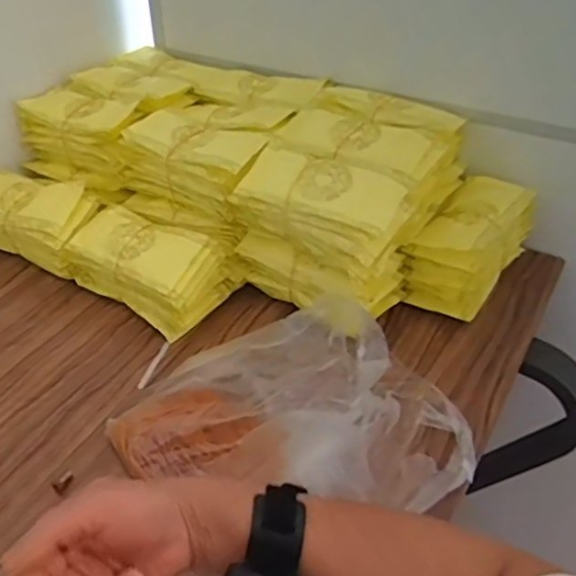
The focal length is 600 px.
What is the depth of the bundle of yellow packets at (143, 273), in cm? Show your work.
Edge pixels: (87, 222), (218, 306)
Actual span ≈ 19.0 cm
Span in the image = √((218 − 87)² + (306 − 222)²) = 156 px
Distance = focal length × actual span ÷ span in the image = 600 × 19.0 ÷ 156 = 73.1 cm
